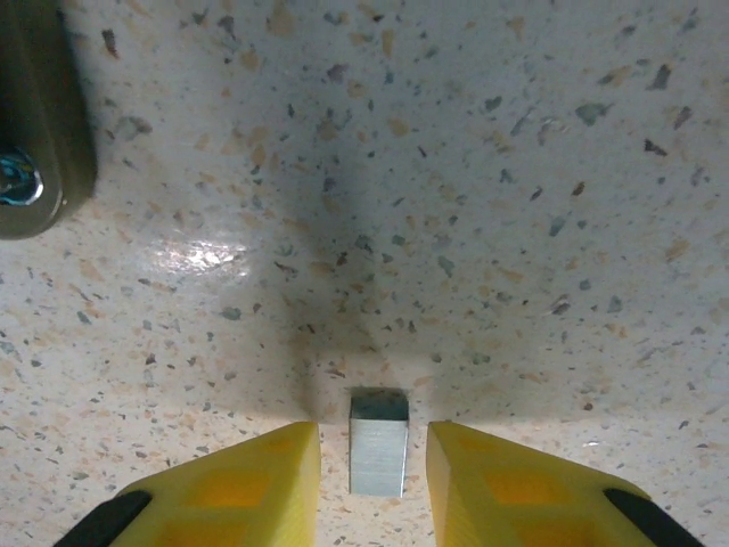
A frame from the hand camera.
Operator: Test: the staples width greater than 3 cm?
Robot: no
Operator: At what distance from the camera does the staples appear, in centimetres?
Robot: 10.1
